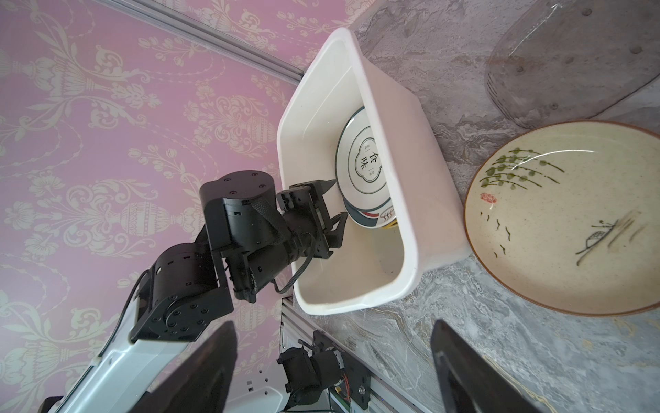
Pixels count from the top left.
(1) Depth to the white dark-rimmed plate at [364, 167], please. [mm] A rough figure will do. Don't use digits.
Solution: four hundred thirty-nine millimetres
(2) In this picture, how far from the camera is the spot at [511, 41] in mm? A rough figure will do. Don't use digits.
Solution: three hundred two millimetres
(3) What's the depth of the spot at [300, 120] in this frame in mm? A rough figure will do. Don't use digits.
Solution: four hundred forty-two millimetres
(4) Depth reading at the spot at [526, 20] in mm? A rough figure will do. Don't use digits.
Solution: two hundred ninety millimetres
